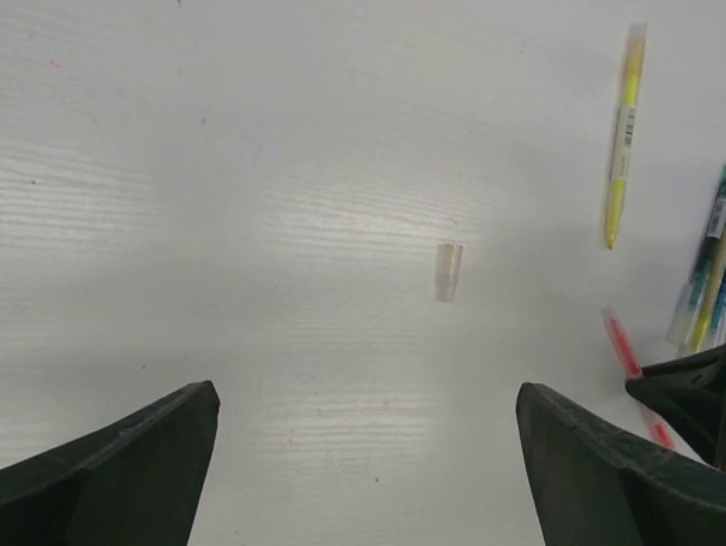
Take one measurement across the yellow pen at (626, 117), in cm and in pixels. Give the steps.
Physical span ≈ 14.4 cm
Opposite edges: (608, 246), (639, 25)
Span in pixels = √((639 − 608)² + (246 − 25)²) = 223 px
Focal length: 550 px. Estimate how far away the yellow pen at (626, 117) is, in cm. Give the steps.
Distance from the camera = focal length × physical span ÷ span in pixels = 550 × 14.4 ÷ 223 = 35.5 cm
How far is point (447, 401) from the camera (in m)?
0.332
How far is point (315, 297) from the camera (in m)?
0.289
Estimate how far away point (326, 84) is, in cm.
27.7
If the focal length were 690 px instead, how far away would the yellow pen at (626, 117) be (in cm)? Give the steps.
Distance from the camera = focal length × physical span ÷ span in pixels = 690 × 14.4 ÷ 223 = 44.6 cm
